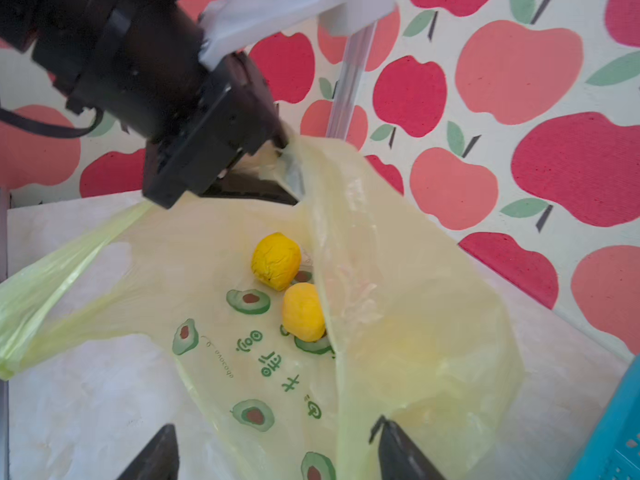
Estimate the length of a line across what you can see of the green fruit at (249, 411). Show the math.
Physical span ≈ 4.2 cm
Endpoints: (235, 405), (273, 421)
Apparent span = √((273 - 235)² + (421 - 405)²) = 41 px
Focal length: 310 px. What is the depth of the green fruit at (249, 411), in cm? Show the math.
Distance from the camera = focal length × physical span / apparent span = 310 × 4.2 / 41 = 31.8 cm
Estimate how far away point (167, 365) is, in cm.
34.1
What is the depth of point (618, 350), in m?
0.478
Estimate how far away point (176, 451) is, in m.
0.095
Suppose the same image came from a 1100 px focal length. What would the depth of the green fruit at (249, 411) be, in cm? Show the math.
Distance from the camera = focal length × physical span / apparent span = 1100 × 4.2 / 41 = 112.7 cm
